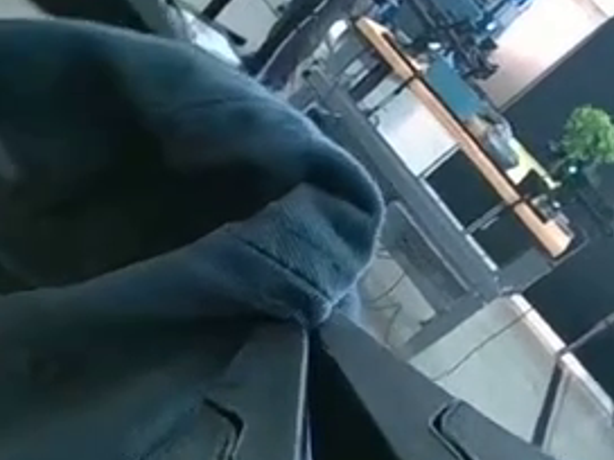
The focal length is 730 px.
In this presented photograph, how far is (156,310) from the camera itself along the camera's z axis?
0.344 ft

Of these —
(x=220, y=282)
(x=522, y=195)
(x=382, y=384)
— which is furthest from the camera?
(x=522, y=195)

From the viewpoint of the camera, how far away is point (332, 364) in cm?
8.6

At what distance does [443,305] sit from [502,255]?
333mm

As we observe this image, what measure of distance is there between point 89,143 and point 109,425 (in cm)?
4.5

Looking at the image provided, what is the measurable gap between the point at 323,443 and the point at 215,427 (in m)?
0.024

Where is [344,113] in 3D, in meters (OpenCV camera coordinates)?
(0.149, -0.489, 3.077)

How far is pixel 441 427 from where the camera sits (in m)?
0.070

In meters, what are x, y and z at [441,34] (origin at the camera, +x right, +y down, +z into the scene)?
(0.607, -0.896, 3.378)

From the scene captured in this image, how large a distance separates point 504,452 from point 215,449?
2.5 cm

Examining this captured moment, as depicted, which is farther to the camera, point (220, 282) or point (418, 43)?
point (418, 43)

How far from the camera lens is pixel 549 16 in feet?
13.412

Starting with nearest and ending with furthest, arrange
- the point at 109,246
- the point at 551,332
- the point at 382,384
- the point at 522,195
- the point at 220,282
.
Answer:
the point at 382,384, the point at 220,282, the point at 109,246, the point at 522,195, the point at 551,332

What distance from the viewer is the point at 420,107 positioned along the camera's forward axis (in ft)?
11.196

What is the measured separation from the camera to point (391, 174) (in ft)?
9.840

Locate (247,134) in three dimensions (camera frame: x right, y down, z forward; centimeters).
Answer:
(-1.0, -1.5, 11.4)

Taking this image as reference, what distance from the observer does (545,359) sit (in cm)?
485.4

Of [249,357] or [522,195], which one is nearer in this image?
[249,357]

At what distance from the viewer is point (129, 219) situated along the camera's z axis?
12.2cm

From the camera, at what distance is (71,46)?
0.113 meters

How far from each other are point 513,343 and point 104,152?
15.255 ft

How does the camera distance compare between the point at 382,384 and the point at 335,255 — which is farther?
the point at 335,255

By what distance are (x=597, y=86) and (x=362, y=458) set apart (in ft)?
14.369
